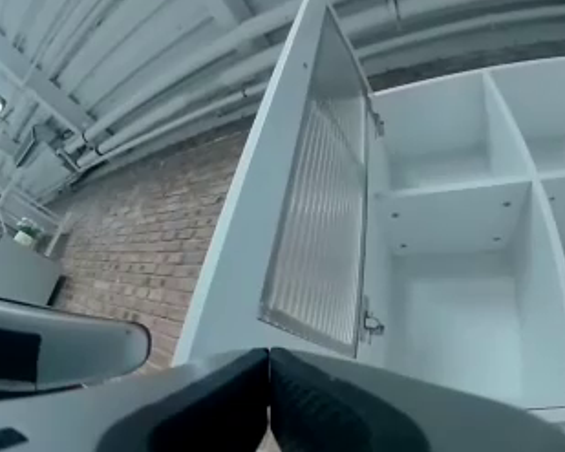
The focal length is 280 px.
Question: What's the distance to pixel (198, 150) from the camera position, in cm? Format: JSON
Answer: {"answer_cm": 158.1}

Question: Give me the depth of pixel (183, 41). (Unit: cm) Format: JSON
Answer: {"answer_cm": 149.6}

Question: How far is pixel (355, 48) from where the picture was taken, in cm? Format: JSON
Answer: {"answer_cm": 107.5}

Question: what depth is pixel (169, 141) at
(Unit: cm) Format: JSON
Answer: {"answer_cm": 186.5}

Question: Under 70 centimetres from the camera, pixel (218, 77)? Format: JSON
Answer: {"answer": false}

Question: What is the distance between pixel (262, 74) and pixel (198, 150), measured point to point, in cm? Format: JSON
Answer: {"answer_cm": 59.7}

